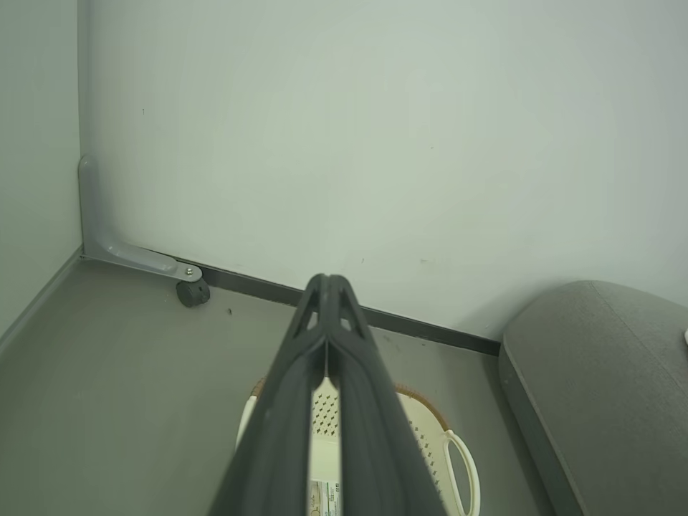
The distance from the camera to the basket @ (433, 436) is 0.519 metres.
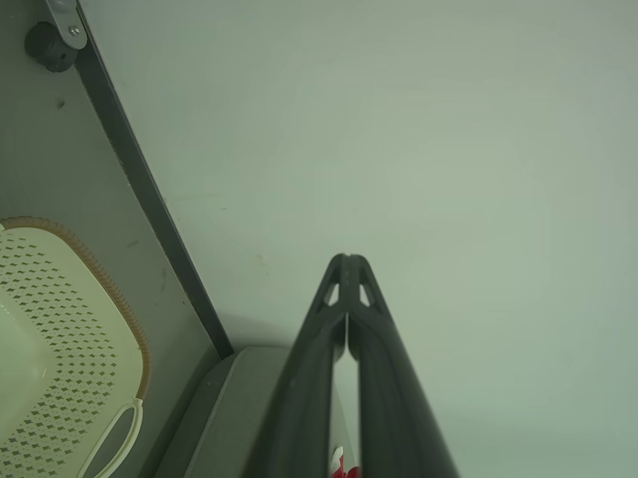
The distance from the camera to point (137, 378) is 0.467 metres.
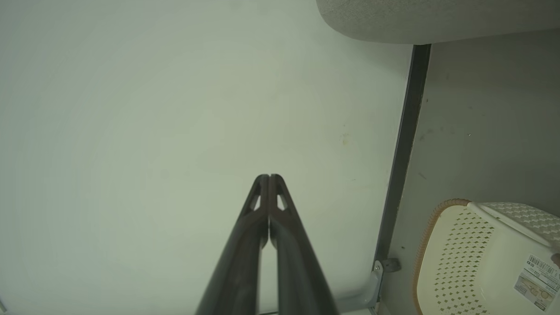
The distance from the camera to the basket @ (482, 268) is 0.451 metres.
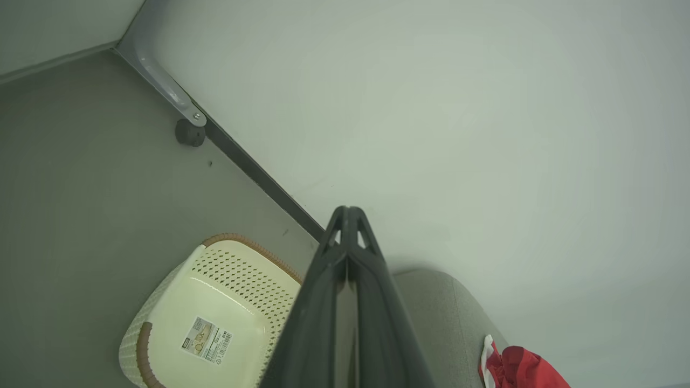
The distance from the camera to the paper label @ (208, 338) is 0.480 metres.
